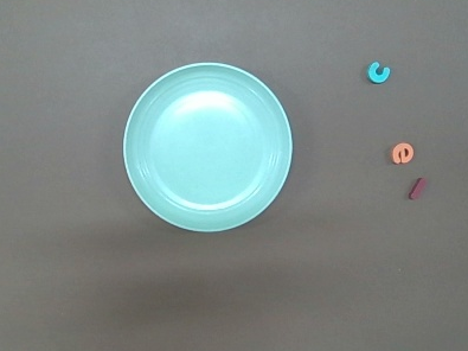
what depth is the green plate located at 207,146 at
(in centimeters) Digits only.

55.2

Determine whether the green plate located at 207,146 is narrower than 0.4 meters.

yes

